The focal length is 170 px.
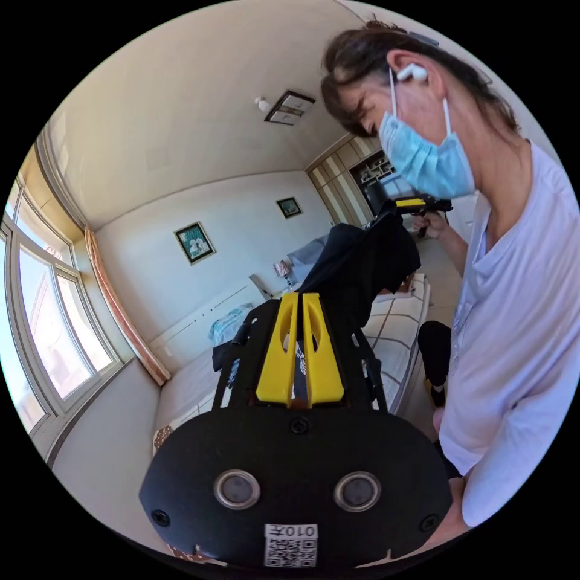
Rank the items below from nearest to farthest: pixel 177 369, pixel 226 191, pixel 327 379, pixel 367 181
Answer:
pixel 327 379 < pixel 177 369 < pixel 226 191 < pixel 367 181

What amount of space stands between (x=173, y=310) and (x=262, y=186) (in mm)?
3271

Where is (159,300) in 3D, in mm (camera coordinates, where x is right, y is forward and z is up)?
(-2237, 2309, -82)

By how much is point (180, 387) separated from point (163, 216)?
9.249 ft

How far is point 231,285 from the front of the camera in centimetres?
302.6

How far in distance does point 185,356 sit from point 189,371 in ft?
1.579

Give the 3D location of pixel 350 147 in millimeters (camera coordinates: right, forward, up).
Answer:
(1469, 3174, 3779)

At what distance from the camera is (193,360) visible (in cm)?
248.5

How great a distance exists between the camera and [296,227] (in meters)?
3.932

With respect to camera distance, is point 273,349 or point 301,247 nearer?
point 273,349

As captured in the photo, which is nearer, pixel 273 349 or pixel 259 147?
pixel 273 349

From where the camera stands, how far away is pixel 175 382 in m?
1.938

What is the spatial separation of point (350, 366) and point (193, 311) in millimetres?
3110

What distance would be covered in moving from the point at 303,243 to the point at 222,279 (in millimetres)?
2146

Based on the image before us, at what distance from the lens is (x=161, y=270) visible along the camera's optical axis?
2.323m

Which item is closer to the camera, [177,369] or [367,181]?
[177,369]

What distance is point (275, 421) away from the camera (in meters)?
0.048

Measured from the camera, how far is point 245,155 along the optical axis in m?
2.633

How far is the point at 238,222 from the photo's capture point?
3127 millimetres

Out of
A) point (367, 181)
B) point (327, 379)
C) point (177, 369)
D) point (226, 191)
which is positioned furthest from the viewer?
point (367, 181)

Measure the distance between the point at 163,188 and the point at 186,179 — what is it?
1.553ft

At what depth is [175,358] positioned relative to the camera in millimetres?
2370

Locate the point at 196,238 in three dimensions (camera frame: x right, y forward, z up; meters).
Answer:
(-1.760, 2.664, 1.025)
